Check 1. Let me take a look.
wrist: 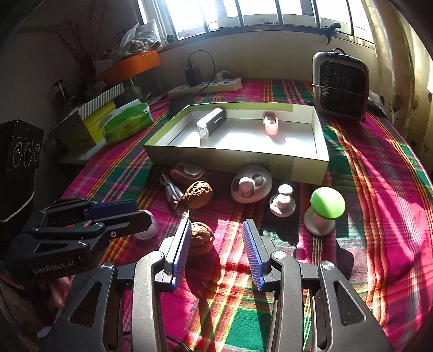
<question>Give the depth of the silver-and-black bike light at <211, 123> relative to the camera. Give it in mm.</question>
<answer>266 mm</answer>
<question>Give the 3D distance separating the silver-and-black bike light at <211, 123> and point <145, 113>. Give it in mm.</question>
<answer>199 mm</answer>
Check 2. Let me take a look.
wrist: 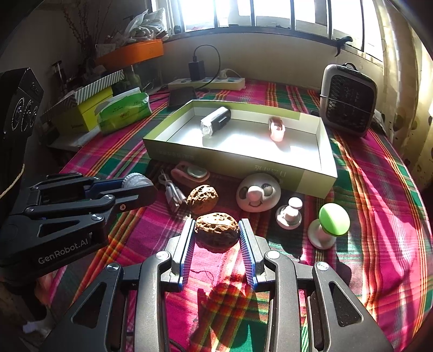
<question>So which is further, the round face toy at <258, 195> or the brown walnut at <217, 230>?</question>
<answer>The round face toy</answer>
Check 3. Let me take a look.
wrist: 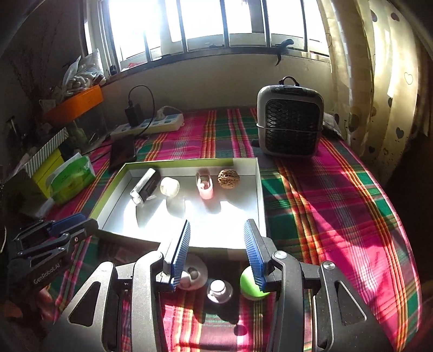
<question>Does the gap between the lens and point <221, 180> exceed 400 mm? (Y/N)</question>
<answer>N</answer>
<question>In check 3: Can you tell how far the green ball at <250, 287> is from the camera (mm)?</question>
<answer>125 mm</answer>
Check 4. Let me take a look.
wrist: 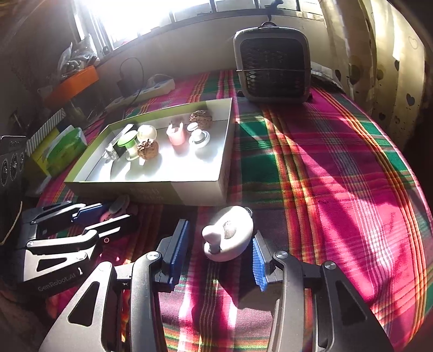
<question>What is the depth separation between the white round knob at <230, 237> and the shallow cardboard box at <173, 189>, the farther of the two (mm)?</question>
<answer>34 mm</answer>
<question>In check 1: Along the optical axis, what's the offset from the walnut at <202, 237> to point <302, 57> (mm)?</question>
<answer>273 mm</answer>
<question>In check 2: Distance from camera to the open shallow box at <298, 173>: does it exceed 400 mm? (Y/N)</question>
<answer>N</answer>
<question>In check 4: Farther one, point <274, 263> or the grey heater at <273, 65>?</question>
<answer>The grey heater at <273, 65></answer>
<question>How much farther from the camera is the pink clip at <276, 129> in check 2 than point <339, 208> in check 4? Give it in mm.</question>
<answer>117 mm</answer>
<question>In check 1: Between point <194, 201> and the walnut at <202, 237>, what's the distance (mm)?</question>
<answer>45 mm</answer>
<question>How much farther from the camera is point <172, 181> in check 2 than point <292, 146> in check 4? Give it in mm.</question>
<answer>27 mm</answer>
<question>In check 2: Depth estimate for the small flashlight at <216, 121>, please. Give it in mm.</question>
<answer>252 mm</answer>
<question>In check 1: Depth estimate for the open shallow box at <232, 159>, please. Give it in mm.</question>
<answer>184 mm</answer>
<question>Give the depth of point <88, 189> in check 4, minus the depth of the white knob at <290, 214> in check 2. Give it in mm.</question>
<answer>32 mm</answer>
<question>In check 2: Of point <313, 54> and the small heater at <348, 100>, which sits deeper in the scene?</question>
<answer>Point <313, 54></answer>
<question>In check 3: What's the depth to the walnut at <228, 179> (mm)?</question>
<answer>240 mm</answer>
